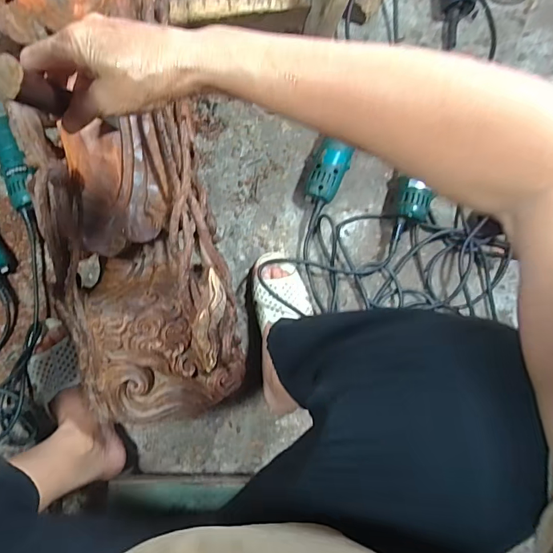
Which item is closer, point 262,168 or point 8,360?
point 8,360

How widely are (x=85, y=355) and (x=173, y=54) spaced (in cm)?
33.1

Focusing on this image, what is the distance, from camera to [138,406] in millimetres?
441

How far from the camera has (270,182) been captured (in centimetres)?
68.7

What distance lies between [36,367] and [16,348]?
57 mm

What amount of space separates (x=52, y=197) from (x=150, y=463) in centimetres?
42.1

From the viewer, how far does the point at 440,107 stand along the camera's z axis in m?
0.220

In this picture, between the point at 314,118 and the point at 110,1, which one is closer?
the point at 314,118

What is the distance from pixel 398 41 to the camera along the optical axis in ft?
2.484

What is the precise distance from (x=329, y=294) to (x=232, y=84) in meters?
0.469

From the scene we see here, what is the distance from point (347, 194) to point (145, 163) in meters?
0.393

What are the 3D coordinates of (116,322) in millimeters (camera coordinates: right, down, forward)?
(-175, 50, 410)

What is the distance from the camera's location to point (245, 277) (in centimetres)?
65.7

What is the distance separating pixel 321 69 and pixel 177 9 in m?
0.381

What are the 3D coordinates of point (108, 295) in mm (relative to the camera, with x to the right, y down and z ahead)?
(-192, 22, 430)

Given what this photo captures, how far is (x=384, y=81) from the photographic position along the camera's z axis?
0.226 m

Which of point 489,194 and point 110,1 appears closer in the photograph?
point 489,194

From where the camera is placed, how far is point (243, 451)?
630 mm

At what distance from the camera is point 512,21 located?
813 mm

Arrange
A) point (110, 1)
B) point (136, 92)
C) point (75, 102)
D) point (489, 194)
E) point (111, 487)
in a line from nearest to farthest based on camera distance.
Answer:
point (489, 194), point (136, 92), point (75, 102), point (110, 1), point (111, 487)

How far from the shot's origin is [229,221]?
2.187 ft

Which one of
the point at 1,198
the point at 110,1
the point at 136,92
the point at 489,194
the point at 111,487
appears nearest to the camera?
the point at 489,194

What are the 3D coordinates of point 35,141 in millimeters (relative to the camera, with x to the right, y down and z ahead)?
(-249, -139, 383)
